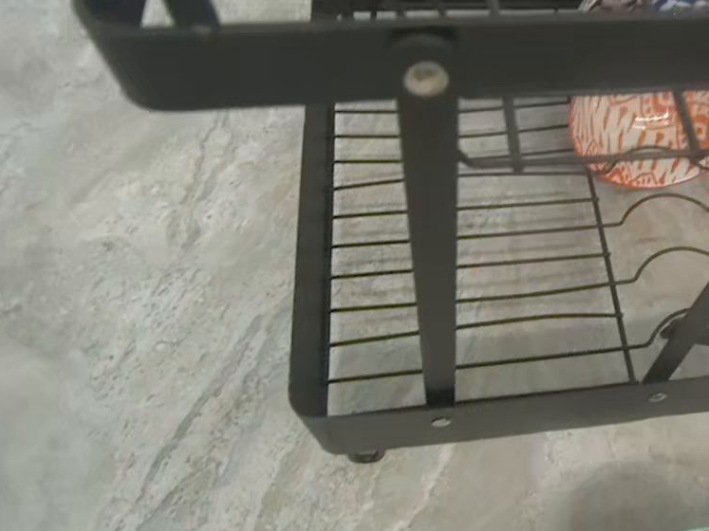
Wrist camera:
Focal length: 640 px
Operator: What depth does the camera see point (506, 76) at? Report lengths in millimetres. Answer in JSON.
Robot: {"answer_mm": 114}
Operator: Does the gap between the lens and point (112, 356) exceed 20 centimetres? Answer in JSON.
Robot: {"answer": true}
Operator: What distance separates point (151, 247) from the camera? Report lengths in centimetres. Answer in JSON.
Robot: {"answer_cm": 40}
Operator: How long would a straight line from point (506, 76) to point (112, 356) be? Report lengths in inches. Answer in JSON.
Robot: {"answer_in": 12}
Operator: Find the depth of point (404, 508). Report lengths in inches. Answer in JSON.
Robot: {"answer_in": 12}
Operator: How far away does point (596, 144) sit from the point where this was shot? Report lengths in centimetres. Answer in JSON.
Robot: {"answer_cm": 36}
